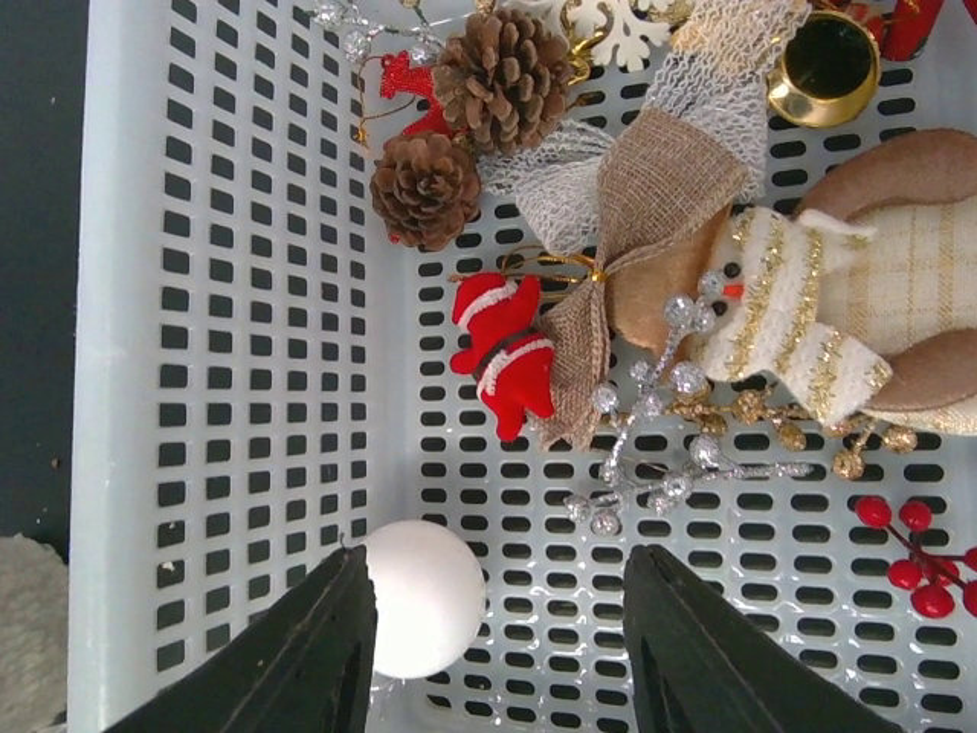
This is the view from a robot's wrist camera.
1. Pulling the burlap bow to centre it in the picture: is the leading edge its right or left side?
Left.
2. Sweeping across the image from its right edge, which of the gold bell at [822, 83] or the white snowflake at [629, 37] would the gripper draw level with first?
The gold bell.
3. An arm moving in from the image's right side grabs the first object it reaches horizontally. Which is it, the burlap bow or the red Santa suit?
The burlap bow.
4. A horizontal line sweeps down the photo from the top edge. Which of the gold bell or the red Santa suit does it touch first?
The gold bell.
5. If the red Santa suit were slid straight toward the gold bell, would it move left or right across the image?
Right.
